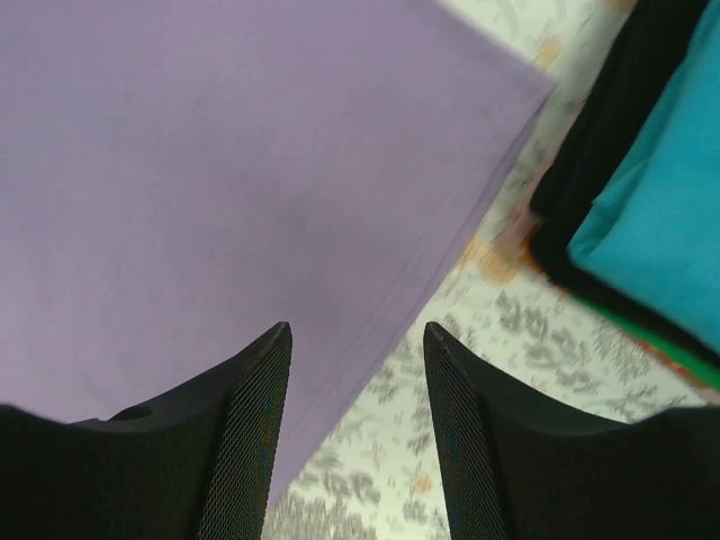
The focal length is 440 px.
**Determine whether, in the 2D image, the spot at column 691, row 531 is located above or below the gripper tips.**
below

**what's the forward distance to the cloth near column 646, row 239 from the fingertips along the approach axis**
6.2 cm

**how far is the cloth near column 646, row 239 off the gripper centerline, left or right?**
right 13.3 cm

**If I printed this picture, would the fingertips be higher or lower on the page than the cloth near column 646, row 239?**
lower

